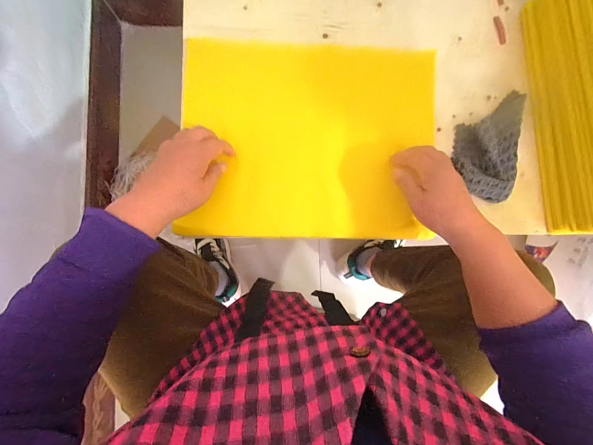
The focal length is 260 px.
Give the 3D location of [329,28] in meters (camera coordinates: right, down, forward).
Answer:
(0.053, -0.307, 0.410)

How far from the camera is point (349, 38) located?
410mm

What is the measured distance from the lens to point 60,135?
579 millimetres

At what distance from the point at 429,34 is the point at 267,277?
67.0cm

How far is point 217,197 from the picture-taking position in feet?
1.18

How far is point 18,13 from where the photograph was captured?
1.650 ft

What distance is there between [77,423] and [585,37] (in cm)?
72.8

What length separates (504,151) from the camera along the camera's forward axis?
0.39 m

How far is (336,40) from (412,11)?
0.437 ft

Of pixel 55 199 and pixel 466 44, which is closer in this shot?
pixel 466 44

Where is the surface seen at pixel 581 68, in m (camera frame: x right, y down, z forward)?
(0.383, -0.206, 0.347)

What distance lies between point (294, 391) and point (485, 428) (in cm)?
13.2

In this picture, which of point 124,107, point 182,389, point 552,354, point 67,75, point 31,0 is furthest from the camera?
point 124,107

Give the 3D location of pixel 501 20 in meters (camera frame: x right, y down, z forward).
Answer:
(0.340, -0.335, 0.429)

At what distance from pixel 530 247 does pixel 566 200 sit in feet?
1.71

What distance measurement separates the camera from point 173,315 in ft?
1.15

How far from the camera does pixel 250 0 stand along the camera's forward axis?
0.40 m

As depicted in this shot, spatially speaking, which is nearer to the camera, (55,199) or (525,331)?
(525,331)

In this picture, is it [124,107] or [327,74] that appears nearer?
[327,74]

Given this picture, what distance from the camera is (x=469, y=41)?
42.1 centimetres

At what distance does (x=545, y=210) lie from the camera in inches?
15.81

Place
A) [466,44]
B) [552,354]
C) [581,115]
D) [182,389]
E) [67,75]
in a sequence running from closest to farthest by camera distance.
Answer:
[182,389] → [552,354] → [581,115] → [466,44] → [67,75]

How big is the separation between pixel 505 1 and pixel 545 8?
0.08m
